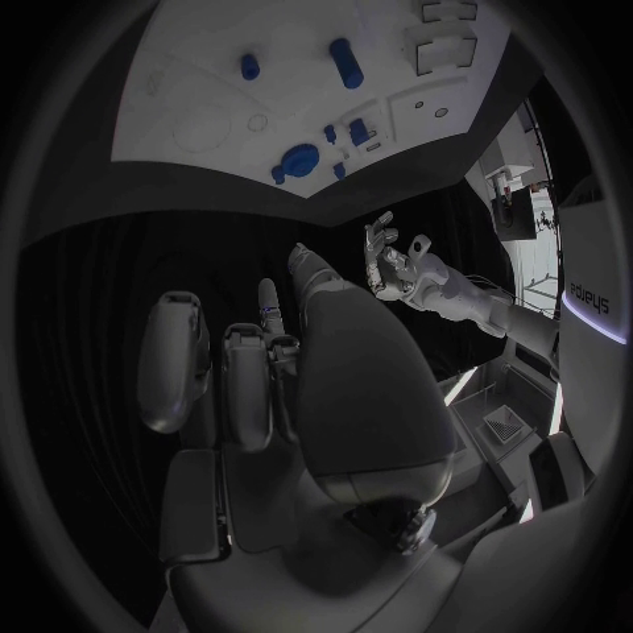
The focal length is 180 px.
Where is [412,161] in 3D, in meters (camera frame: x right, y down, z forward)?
(0.235, -0.292, 0.317)

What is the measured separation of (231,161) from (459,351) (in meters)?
1.586

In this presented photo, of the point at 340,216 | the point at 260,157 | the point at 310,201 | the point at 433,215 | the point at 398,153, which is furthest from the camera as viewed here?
the point at 433,215

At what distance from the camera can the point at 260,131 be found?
16.4cm

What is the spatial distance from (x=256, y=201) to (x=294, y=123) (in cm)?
19.8

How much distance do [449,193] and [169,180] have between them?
1.639 metres

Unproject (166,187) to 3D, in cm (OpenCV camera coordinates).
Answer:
(-20.4, -14.4, 17.3)

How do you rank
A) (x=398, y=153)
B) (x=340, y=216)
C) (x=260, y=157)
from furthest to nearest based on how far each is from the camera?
(x=340, y=216) → (x=398, y=153) → (x=260, y=157)

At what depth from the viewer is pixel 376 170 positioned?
348 mm

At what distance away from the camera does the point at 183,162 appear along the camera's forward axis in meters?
0.151

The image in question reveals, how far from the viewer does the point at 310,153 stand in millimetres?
225

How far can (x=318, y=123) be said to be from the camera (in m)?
0.178

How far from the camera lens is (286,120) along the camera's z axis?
0.527 feet

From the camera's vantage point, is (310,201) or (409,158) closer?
(409,158)

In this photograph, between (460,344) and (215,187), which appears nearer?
(215,187)

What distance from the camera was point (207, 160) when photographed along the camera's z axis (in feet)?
0.557

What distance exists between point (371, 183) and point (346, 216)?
0.938 ft

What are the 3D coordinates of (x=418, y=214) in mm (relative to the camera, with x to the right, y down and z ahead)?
(709, -543, 982)

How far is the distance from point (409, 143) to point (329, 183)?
0.622 ft

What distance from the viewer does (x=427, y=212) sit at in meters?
0.988

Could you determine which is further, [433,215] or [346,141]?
[433,215]

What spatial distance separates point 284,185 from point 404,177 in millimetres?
346

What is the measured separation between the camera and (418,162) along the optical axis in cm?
32.5
